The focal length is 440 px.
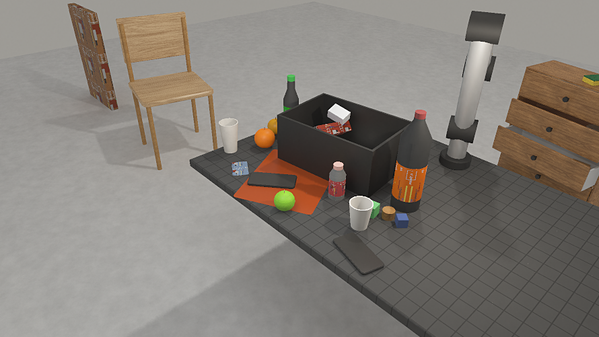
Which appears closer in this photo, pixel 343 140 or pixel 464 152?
pixel 343 140

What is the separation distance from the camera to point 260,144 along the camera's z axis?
5.252 feet

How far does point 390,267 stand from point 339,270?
13.0 centimetres

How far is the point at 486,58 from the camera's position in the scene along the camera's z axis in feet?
4.154

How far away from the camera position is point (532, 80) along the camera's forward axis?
88.74 inches

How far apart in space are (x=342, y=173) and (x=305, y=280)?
84.5cm

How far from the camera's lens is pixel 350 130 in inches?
64.11

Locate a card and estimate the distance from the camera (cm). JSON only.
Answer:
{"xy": [239, 168], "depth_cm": 150.8}

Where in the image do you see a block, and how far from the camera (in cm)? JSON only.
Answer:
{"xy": [338, 114], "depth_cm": 152.9}

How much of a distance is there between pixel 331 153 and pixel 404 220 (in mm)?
317

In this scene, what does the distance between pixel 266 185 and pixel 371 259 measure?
0.447 m

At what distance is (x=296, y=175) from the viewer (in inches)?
57.48

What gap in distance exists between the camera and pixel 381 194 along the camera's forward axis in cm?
138.8

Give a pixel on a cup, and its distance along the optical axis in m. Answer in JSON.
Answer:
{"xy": [360, 216], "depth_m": 1.199}

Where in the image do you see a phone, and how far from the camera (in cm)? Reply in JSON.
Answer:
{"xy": [272, 180], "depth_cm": 143.3}

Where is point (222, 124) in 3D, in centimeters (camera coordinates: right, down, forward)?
(-27.8, -16.0, 157.7)

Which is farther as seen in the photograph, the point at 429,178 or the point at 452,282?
the point at 429,178

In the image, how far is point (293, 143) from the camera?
1488 millimetres

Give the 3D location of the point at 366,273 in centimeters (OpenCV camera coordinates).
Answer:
(16.7, 26.1, 108.9)

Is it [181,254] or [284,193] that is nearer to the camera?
[284,193]

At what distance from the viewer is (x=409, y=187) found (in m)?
1.260
